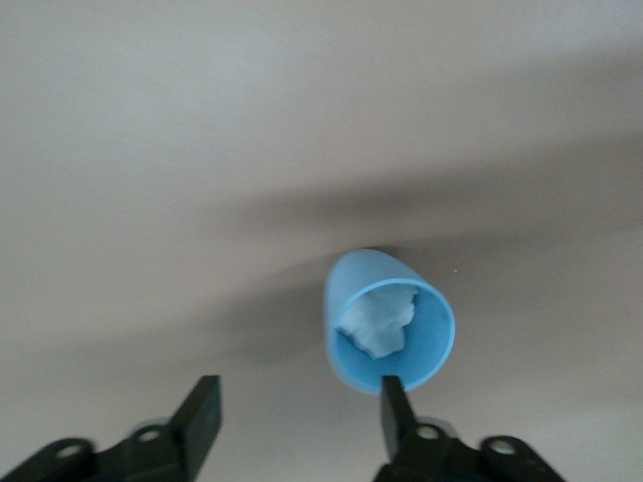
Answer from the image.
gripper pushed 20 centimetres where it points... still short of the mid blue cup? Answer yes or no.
No.

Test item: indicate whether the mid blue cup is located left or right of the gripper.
Right.

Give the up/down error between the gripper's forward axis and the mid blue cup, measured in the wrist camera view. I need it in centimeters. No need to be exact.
Up by 4 centimetres.

